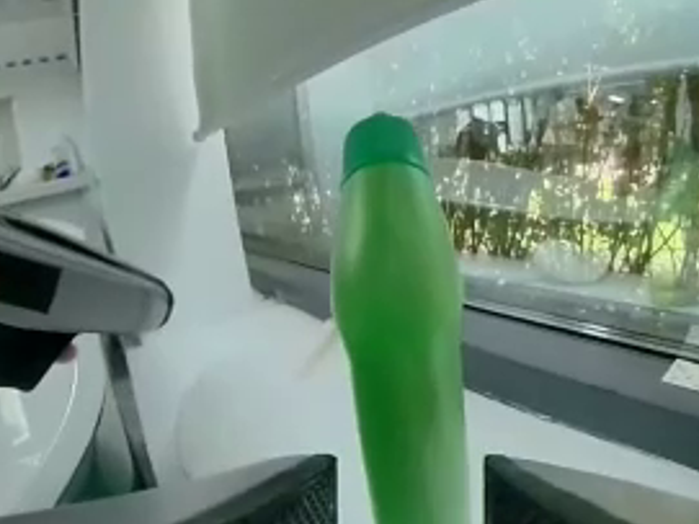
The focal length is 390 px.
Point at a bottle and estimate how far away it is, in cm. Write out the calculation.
Pixel: (408, 349)
Edges: (352, 384), (463, 377)
Apparent span = √((463 − 352)² + (384 − 377)²) = 111 px
Real span ≈ 3.1 cm
Distance = focal length × real span ÷ apparent span = 390 × 3.1 ÷ 111 = 10.9 cm
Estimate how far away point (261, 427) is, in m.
0.340
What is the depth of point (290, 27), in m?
0.302
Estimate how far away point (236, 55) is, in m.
0.403
